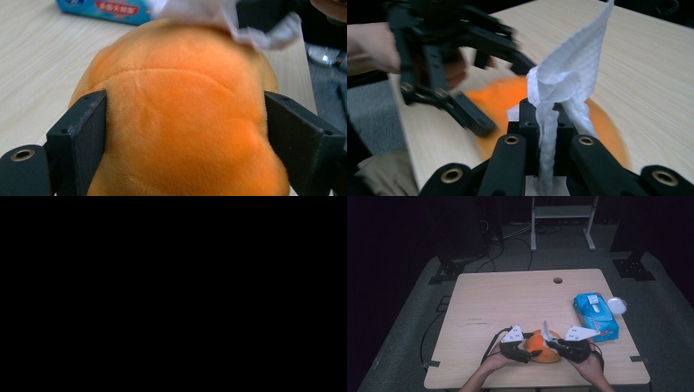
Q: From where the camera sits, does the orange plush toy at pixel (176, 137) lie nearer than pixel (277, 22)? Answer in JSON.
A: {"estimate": true}
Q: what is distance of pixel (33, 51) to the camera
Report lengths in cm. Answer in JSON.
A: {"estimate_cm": 25.4}
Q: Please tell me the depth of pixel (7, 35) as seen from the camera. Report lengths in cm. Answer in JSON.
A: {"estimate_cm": 27.1}
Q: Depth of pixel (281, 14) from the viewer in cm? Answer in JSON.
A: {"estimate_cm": 9.9}
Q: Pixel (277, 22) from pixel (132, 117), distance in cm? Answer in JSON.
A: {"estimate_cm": 7.5}
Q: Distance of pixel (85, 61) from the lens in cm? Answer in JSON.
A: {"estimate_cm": 25.2}
